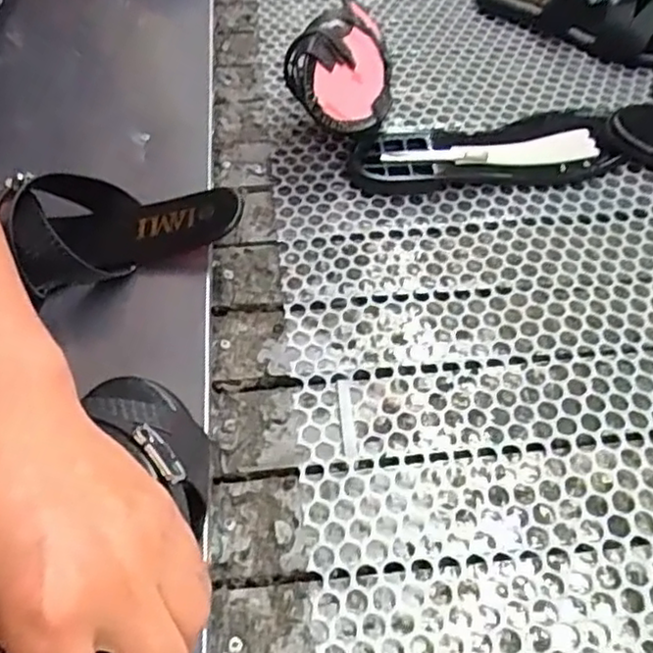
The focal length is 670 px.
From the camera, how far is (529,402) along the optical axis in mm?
433

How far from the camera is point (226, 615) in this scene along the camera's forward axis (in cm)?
36.4

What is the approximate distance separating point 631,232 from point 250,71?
40.7 centimetres

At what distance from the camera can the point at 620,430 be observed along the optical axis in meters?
0.41

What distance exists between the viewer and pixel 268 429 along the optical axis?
430mm

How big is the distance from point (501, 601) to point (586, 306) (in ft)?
0.72

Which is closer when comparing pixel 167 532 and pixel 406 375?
pixel 167 532

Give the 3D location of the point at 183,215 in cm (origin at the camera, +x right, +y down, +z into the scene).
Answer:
(-10.4, -8.2, 49.4)

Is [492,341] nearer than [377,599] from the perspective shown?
No

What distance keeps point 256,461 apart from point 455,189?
11.16 inches

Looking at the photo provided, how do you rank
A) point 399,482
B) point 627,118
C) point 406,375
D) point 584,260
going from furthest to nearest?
point 627,118, point 584,260, point 406,375, point 399,482

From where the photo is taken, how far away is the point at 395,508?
15.50 inches

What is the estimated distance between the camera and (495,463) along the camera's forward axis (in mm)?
411

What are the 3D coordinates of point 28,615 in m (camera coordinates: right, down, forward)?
(-0.094, 0.091, 0.213)

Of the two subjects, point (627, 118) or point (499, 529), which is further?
point (627, 118)

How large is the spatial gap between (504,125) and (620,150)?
104 millimetres

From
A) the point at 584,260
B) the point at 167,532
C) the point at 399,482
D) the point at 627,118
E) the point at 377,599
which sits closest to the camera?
the point at 167,532

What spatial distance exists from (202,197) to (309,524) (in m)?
0.25

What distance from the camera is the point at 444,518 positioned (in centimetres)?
39.0

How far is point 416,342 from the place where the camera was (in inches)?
18.59

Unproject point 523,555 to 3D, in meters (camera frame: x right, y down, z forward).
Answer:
(0.111, 0.129, 0.375)

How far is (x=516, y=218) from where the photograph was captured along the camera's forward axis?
1.756ft

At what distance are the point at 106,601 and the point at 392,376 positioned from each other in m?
0.26
